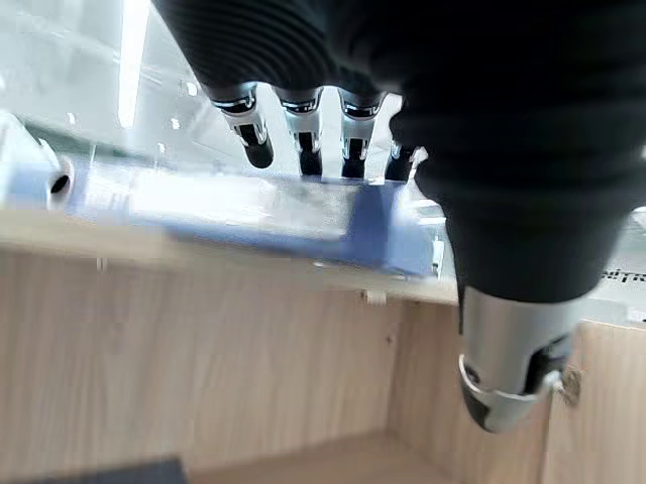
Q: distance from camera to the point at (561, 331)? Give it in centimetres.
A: 6.9 centimetres
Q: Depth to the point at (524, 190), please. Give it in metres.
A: 0.054 metres
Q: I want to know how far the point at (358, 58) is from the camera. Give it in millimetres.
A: 63 millimetres
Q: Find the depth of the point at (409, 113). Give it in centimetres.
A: 6.1 centimetres
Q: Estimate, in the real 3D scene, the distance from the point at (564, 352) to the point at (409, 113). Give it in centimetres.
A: 6.5 centimetres
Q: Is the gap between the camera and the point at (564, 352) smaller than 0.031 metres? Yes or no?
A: No
